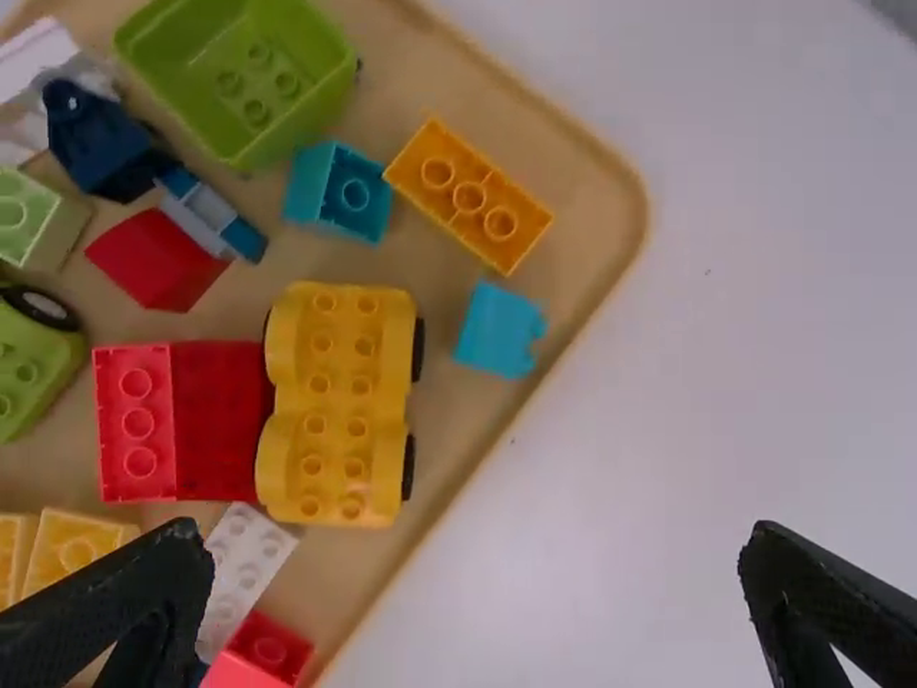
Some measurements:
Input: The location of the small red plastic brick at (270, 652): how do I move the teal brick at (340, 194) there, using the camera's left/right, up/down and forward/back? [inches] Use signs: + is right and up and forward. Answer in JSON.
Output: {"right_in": -1.3, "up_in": -7.4, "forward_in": 0.4}
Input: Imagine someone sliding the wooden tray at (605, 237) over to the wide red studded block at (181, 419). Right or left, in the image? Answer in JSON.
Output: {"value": "left"}
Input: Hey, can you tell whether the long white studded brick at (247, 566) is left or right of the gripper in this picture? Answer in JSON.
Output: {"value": "left"}
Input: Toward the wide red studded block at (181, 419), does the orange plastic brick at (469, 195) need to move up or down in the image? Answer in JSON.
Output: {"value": "down"}
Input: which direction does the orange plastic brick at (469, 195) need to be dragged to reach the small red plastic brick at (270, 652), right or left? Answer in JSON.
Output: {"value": "left"}
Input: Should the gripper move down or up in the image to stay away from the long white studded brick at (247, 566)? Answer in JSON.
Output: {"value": "up"}
